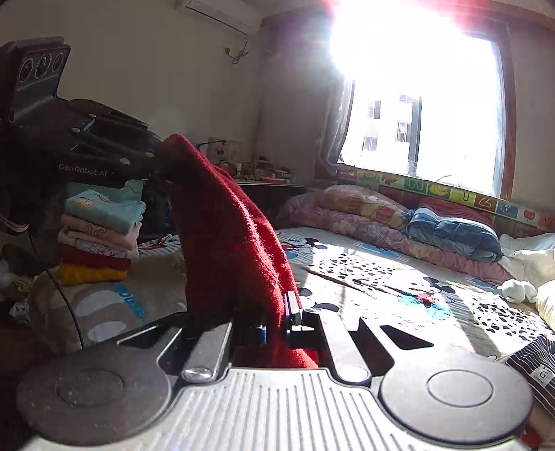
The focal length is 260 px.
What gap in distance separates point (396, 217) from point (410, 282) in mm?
596

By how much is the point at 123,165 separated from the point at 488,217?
6.005 ft

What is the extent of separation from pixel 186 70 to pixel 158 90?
0.304 m

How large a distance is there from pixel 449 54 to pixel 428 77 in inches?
11.75

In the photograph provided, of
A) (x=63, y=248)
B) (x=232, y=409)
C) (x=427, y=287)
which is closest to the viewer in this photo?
(x=232, y=409)

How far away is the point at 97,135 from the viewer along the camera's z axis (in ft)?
0.524

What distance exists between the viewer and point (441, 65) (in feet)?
4.723

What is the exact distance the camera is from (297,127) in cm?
213.3

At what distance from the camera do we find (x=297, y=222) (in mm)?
1687

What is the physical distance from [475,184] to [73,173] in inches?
77.43

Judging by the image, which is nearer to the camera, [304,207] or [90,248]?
[90,248]

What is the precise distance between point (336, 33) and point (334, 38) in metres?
0.058

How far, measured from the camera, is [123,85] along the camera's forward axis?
1.439 m

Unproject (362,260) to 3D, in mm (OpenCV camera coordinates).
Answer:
(355, 146, 1063)

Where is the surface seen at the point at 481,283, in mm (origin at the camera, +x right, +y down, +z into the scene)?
(912, 247, 905)

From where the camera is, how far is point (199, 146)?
192.3 centimetres

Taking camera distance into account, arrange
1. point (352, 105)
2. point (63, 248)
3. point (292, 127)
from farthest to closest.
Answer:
point (292, 127)
point (352, 105)
point (63, 248)

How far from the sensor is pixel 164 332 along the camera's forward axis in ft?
0.238

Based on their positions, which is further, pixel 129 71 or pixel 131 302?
pixel 129 71

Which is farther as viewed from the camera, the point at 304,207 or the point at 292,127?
the point at 292,127

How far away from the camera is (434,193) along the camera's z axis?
1.509 m

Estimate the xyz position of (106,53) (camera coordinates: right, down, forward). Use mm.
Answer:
(-1169, -1204, 1250)

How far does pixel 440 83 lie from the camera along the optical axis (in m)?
1.476
